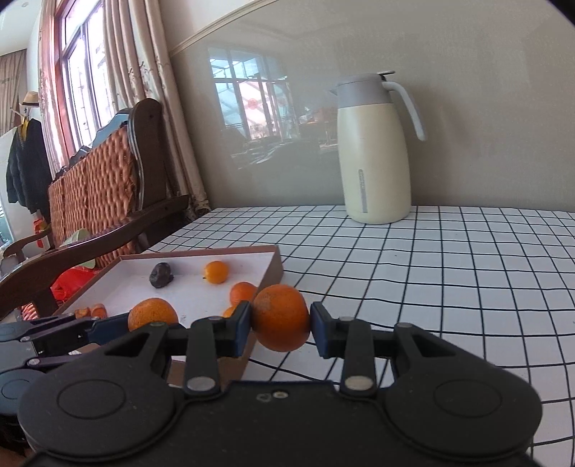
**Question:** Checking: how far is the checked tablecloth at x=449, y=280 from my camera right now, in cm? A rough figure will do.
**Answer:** approx. 28cm

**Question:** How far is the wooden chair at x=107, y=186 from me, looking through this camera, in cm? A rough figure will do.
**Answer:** approx. 77cm

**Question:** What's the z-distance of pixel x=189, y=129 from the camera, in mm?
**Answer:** approx. 765mm

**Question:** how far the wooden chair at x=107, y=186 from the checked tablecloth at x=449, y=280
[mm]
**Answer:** approx. 976mm

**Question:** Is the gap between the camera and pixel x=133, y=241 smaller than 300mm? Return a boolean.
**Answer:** false

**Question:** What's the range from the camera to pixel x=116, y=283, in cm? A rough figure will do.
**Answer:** approx. 44cm

